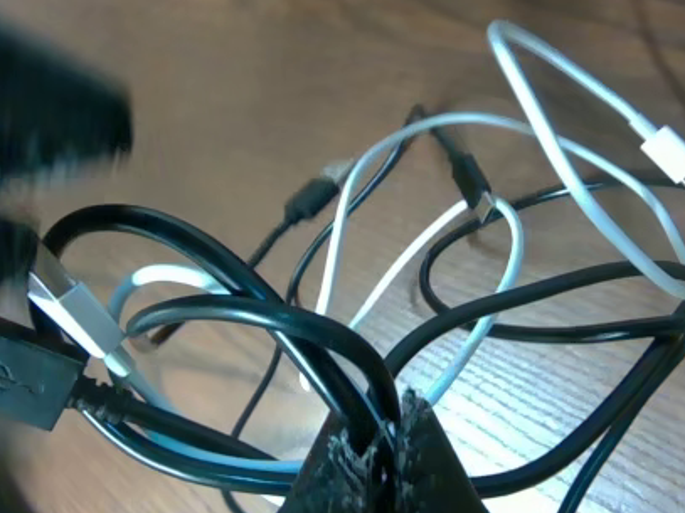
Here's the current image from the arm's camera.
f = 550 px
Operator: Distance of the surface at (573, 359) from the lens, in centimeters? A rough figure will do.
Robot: 20 cm
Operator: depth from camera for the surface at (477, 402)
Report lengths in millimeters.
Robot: 222 mm
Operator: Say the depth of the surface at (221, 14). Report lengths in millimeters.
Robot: 319 mm
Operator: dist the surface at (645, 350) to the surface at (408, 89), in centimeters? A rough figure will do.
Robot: 15 cm
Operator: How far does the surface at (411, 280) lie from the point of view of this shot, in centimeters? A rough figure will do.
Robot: 24 cm
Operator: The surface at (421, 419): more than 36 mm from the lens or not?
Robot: yes
